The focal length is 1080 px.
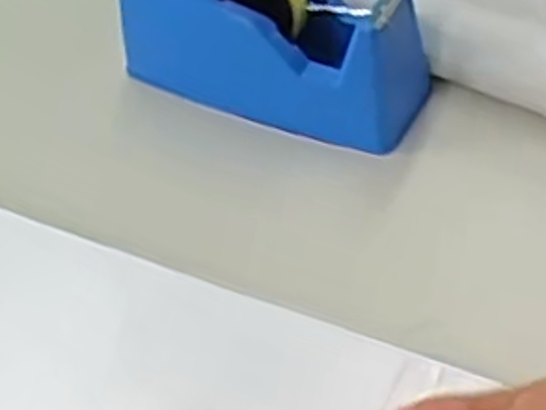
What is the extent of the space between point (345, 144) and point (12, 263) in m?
0.21

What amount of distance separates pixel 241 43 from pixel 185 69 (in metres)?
0.06

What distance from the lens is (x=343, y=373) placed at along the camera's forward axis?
0.55m

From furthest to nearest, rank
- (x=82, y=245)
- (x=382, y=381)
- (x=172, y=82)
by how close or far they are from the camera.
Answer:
(x=172, y=82) > (x=82, y=245) > (x=382, y=381)

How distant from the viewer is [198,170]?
709mm

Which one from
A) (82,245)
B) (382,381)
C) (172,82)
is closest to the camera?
(382,381)

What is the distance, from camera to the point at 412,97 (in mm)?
649

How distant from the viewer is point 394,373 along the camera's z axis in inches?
21.20

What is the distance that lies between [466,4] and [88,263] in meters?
0.28

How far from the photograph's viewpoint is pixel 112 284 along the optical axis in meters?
0.60

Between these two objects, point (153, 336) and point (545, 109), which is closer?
point (153, 336)

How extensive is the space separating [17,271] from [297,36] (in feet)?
0.70

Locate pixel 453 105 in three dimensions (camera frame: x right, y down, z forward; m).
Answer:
(0.113, -0.062, 0.669)

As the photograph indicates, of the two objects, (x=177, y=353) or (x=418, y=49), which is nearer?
(x=177, y=353)

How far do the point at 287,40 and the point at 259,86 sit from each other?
0.131 ft

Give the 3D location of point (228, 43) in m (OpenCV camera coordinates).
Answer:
(-0.027, -0.097, 0.654)

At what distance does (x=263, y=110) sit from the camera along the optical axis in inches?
26.58

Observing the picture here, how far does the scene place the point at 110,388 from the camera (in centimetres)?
55.6

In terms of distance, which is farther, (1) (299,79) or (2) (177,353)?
(1) (299,79)

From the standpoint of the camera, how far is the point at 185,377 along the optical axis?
0.55m

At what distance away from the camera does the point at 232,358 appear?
1.835 feet

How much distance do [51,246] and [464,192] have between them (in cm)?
24.9

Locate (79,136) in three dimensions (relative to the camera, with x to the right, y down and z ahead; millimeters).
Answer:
(-139, -49, 786)
